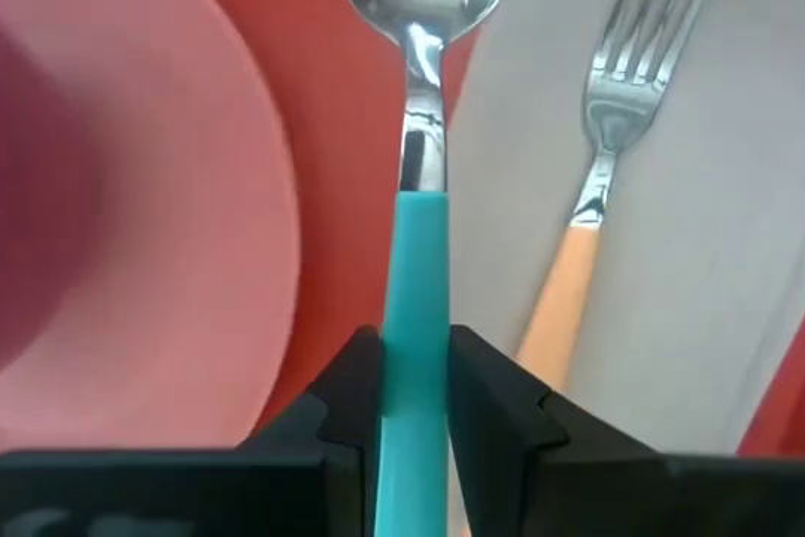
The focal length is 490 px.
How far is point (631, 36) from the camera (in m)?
0.152
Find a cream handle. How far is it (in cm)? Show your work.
Position in the image: (546, 351)
Opposite edges: (538, 300), (582, 311)
Span in the image = √((582 - 538)² + (311 - 300)²) = 45 px
Physical span ≈ 1.5 cm
Depth = focal length × physical span / span in the image = 490 × 1.5 / 45 = 16.3 cm
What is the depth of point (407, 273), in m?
0.100
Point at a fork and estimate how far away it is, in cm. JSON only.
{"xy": [649, 29], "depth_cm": 15.1}
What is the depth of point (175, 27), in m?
0.171
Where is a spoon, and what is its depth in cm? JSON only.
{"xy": [416, 515], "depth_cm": 9.5}
